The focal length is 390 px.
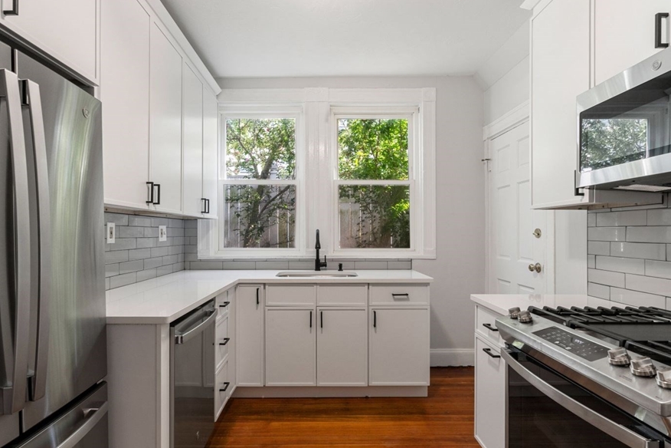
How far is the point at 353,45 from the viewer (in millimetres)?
2952

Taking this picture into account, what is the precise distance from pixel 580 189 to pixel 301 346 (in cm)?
200

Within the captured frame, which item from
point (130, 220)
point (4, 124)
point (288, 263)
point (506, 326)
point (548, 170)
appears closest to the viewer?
point (4, 124)

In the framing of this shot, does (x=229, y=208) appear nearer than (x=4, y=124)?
No

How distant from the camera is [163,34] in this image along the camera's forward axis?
7.56 feet

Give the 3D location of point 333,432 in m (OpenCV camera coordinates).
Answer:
(-0.01, 1.28, 2.34)

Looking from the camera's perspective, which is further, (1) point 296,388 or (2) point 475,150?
(2) point 475,150

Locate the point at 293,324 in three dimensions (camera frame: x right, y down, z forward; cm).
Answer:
(-31, 74, 281)

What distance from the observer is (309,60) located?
3199mm

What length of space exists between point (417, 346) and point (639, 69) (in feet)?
6.91

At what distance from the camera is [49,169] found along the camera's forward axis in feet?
3.48

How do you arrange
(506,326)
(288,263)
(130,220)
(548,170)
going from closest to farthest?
(506,326), (548,170), (130,220), (288,263)

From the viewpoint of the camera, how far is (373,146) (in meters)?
3.65

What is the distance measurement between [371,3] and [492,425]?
2.41 m

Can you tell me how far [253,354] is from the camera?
2.79m

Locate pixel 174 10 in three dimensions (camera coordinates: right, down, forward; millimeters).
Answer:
(-1018, -1340, 2493)

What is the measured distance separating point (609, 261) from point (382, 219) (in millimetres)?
1929

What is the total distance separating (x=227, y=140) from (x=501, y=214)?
250 centimetres

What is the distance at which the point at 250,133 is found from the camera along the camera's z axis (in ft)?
11.9

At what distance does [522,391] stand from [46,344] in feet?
5.15

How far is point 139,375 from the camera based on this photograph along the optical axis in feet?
4.80

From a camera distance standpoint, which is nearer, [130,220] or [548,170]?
[548,170]

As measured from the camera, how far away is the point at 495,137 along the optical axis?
11.0ft
